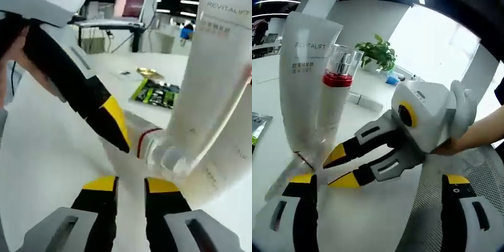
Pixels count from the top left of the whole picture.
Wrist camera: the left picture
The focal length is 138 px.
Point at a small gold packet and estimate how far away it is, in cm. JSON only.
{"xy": [146, 73], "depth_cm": 35.6}
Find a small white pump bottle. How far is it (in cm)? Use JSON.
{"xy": [153, 145], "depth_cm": 10.7}
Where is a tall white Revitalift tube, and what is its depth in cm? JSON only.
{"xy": [221, 62], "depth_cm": 6.9}
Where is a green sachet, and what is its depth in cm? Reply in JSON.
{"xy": [159, 91], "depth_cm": 28.0}
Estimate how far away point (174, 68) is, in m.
0.451
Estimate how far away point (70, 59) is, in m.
0.092
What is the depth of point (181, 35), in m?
2.450
